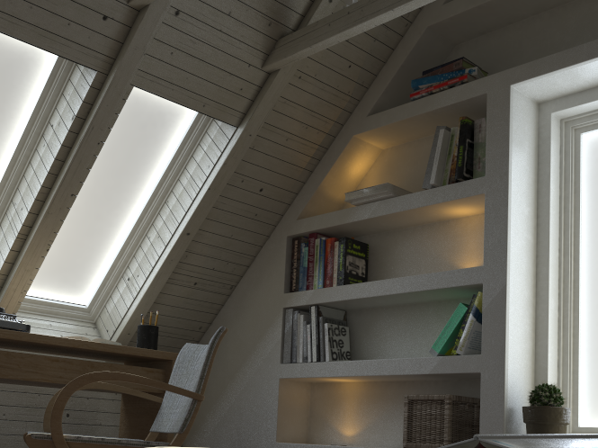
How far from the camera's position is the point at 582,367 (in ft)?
9.46

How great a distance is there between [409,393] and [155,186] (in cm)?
142

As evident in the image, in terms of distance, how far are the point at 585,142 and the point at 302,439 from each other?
1.72m

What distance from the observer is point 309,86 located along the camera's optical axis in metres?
3.33

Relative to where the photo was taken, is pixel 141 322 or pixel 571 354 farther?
pixel 141 322

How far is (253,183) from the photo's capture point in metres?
3.49

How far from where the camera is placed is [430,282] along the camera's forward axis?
3.01 m

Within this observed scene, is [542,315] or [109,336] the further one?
[109,336]

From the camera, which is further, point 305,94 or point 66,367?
point 305,94

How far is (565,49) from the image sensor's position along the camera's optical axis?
122 inches

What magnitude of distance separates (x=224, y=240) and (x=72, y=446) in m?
1.64

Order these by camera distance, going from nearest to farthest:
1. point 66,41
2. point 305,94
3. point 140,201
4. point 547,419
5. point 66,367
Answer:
1. point 547,419
2. point 66,41
3. point 66,367
4. point 305,94
5. point 140,201

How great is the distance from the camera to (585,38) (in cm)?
304

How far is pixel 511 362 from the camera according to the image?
2.73m

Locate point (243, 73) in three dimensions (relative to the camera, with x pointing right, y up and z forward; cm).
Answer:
(-21, 57, 314)

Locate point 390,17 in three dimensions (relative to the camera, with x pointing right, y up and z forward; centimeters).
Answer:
(30, 67, 277)

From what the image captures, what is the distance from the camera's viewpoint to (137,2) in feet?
9.02

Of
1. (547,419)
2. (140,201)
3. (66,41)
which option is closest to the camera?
(547,419)

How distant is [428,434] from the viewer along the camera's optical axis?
2.81 m

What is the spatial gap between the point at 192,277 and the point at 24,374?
3.32ft

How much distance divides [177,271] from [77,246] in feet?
1.51

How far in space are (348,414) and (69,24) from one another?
190cm

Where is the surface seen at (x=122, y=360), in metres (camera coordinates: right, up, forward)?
(-0.77, -0.59, 3.38)
